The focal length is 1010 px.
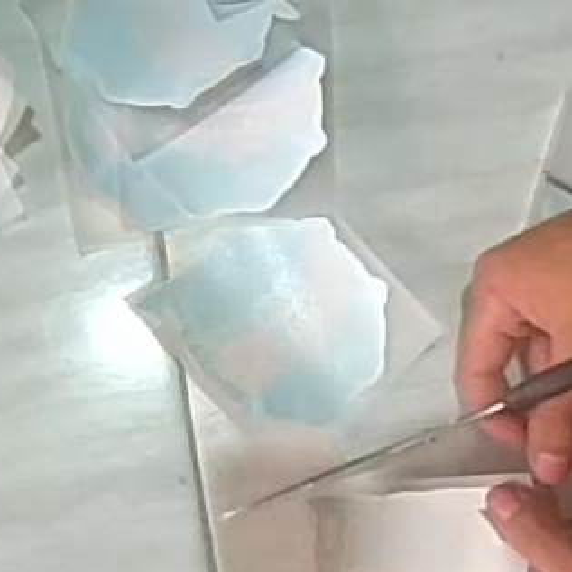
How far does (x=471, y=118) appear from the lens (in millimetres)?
488

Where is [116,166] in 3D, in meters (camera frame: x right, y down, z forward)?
(-0.078, -0.055, 0.462)

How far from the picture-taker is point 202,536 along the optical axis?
1.446ft

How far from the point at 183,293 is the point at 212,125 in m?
0.081

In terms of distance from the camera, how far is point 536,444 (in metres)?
0.401

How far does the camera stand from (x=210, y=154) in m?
0.470

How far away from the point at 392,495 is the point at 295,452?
0.046m

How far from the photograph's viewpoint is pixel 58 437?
0.442 metres

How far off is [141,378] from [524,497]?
16.9cm

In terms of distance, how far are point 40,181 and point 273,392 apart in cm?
14.5

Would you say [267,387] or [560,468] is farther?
[267,387]

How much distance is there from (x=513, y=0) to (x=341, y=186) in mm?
128

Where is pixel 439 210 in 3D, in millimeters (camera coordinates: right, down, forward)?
(70, -35, 476)

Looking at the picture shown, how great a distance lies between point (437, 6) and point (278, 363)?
19.0 cm

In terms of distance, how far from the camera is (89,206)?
0.460 meters

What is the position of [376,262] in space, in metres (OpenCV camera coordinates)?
(0.040, -0.011, 0.460)

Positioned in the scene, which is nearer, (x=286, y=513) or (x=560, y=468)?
(x=560, y=468)

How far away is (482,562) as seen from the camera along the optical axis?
0.415 meters

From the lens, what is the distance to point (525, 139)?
0.488m

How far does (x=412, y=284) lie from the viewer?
0.462 meters
